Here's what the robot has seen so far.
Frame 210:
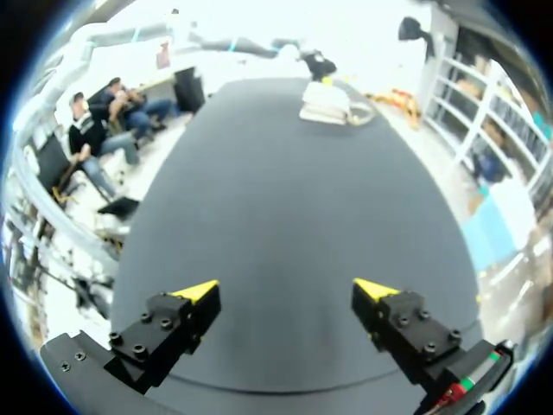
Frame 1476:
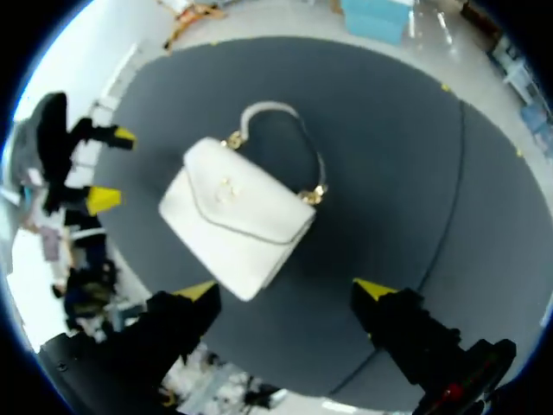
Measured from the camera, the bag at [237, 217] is 206 mm away.
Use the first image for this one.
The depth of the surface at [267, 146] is 391 mm.
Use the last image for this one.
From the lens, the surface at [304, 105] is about 251 mm away.
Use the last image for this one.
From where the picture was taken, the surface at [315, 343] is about 240 mm away.
